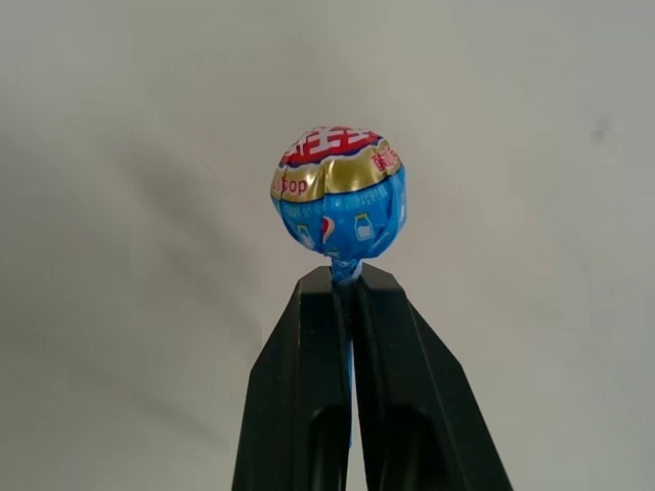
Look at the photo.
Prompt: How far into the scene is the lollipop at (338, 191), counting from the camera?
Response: Approximately 0.078 m.

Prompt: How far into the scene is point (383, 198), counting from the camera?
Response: Approximately 0.079 m.

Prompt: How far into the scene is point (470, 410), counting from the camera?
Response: Approximately 0.062 m.

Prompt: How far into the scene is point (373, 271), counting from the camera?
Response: Approximately 0.089 m.

